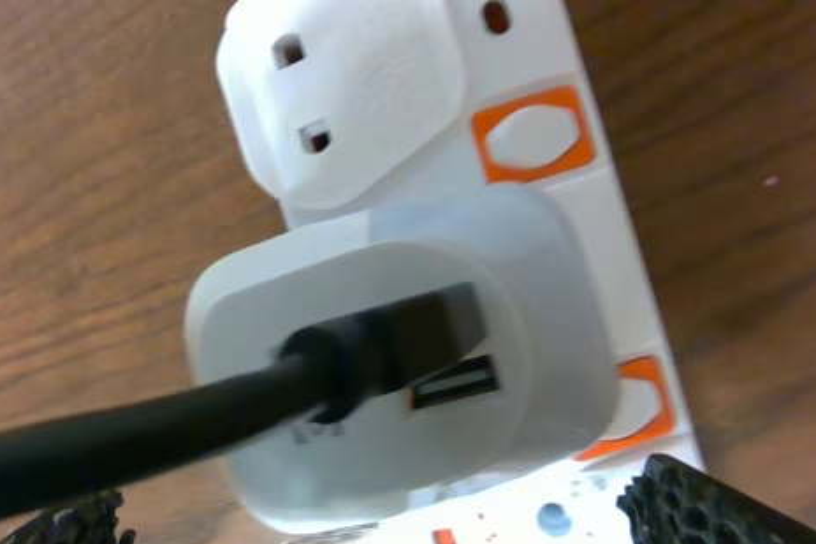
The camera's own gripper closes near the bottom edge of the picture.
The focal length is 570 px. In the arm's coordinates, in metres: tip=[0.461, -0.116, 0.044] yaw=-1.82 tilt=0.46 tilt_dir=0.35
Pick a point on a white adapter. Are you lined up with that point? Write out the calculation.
White adapter: at (333, 476)
Where the gripper would land: (351, 523)
Gap right in the image ≈ -0.001 m
Gap up in the image ≈ 0.010 m
Image right, in the arm's axes = (cos(yaw), sin(yaw)) = (cos(-1.82), sin(-1.82)) = (-0.247, -0.969)
Image up, in the arm's axes = (-sin(yaw), cos(yaw)) = (0.969, -0.247)
Move = gap right × image right + gap up × image up = -0.001 × (-0.247, -0.969) + 0.010 × (0.969, -0.247) = (0.010, -0.002) m
Goal = tip + move = (0.461, -0.116) + (0.010, -0.002) = (0.471, -0.118) m
Distance to move = √(0.010² + (-0.002)²) = 0.010 m
Lined up (within 0.02 m)? 0.010 < 0.02, so yes
